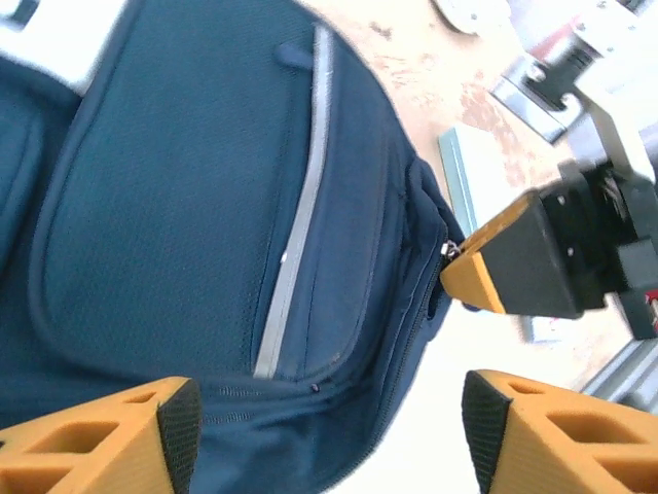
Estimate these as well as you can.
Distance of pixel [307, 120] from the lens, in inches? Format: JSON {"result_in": 9.2}
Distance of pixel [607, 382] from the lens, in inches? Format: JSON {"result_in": 17.9}
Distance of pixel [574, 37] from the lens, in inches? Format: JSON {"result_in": 6.3}
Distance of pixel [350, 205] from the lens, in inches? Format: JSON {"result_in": 9.0}
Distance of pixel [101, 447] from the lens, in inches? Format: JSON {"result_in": 2.5}
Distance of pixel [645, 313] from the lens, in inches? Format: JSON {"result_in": 6.4}
